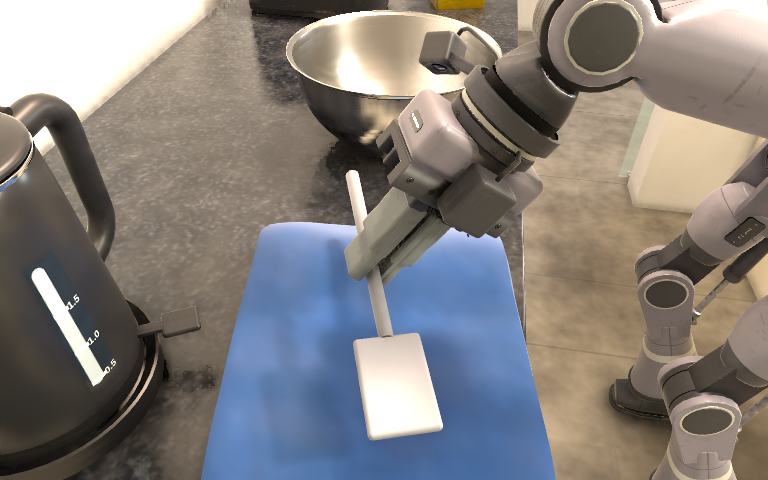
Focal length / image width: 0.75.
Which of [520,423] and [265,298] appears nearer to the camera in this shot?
[520,423]

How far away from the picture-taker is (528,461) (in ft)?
1.21

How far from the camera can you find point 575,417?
1.50 m

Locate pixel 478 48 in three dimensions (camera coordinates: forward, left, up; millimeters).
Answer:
(755, -122, 248)

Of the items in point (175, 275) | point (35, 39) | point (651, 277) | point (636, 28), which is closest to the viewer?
point (636, 28)

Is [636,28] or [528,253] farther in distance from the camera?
[528,253]

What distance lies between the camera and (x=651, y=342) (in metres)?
1.34

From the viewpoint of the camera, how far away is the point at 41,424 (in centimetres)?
38.8

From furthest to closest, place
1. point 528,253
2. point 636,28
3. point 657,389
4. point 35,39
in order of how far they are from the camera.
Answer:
point 528,253, point 657,389, point 35,39, point 636,28

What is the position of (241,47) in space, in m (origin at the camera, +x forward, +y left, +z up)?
(1.012, 0.247, 0.334)

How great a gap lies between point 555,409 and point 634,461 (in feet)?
0.70

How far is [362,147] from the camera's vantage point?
69.7 centimetres

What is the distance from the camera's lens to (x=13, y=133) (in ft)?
1.14

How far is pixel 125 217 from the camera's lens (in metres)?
0.64

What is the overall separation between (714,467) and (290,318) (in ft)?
3.27

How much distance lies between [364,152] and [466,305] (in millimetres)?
322

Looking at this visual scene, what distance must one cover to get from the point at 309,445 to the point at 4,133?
10.40 inches

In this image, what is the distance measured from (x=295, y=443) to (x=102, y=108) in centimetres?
65.7

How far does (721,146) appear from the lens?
1.99 metres

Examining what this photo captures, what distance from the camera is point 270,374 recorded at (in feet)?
1.36

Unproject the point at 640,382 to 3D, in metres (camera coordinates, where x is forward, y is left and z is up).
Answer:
(1.430, -0.629, -0.350)

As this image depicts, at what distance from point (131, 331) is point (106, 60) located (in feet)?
1.89
